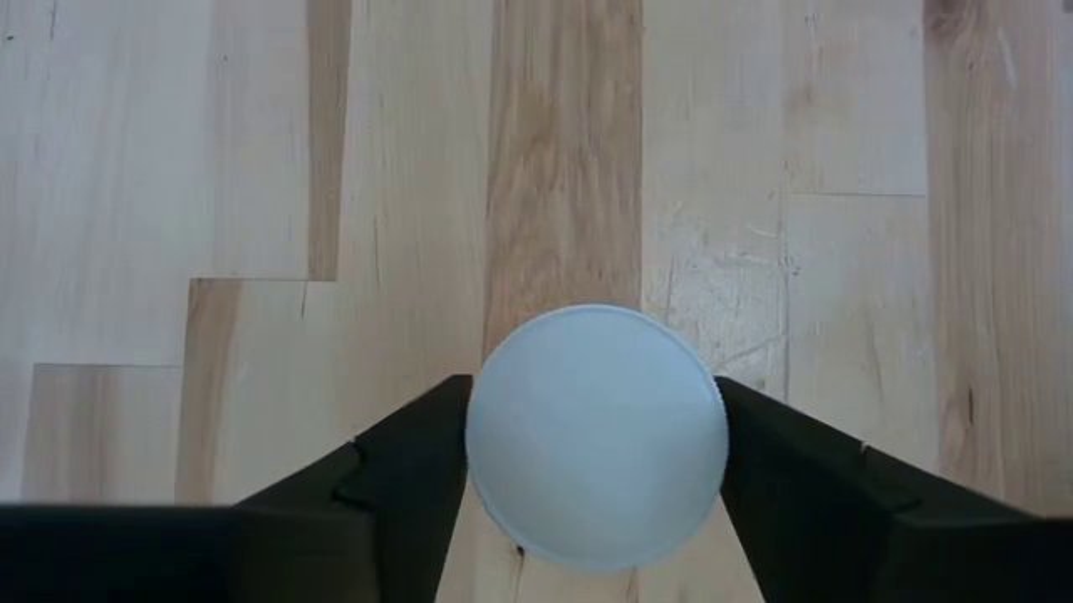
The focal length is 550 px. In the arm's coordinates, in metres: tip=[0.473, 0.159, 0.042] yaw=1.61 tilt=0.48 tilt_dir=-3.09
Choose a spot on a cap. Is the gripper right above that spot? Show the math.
Cap: at (597, 438)
Spot straight below the gripper: (589, 396)
Offset right in the picture: about 0.000 m
Offset up in the picture: about -0.006 m
Picture right, in the arm's axes = (cos(yaw), sin(yaw)) = (cos(1.61), sin(1.61)) = (-0.039, 0.999)
Picture up, in the arm's axes = (-sin(yaw), cos(yaw)) = (-0.999, -0.039)
Move = offset right * picture right + offset up * picture up = 0.000 * (-0.039, 0.999) + (-0.006) * (-0.999, -0.039) = (0.006, 0.000) m
New position = tip + move = (0.473, 0.159) + (0.006, 0.000) = (0.479, 0.159) m
Distance to move = sqrt(0.006^2 + 0.000^2) = 0.006 m
Lined up (within 0.02 m)? 0.006 < 0.02, so yes
